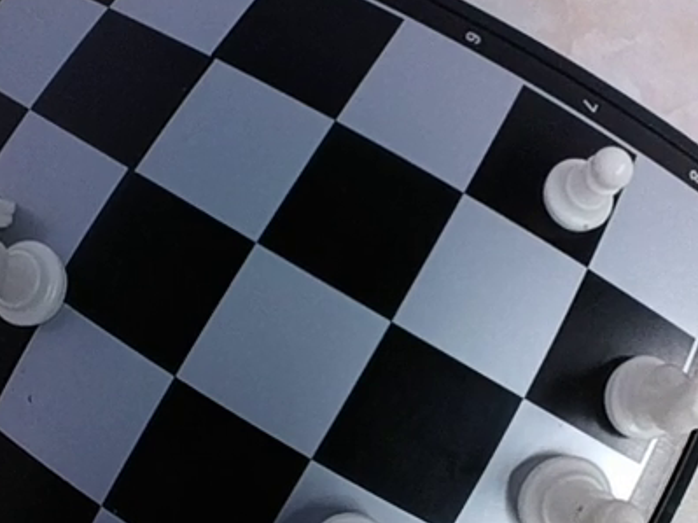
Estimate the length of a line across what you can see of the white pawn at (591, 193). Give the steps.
Real size ≈ 1.4 cm
Edges: (581, 160), (601, 224)
Size in the image = √((601 - 581)² + (224 - 160)²) = 67 px
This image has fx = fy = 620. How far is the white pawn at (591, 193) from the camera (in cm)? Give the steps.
Distance from the camera = focal length · real size / size in the image = 620 · 1.4 / 67 = 13.0 cm
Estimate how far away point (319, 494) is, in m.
0.12
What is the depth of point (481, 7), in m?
0.16
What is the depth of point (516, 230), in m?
0.13
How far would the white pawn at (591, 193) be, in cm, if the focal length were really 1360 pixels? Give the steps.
Distance from the camera = focal length · real size / size in the image = 1360 · 1.4 / 67 = 28.4 cm
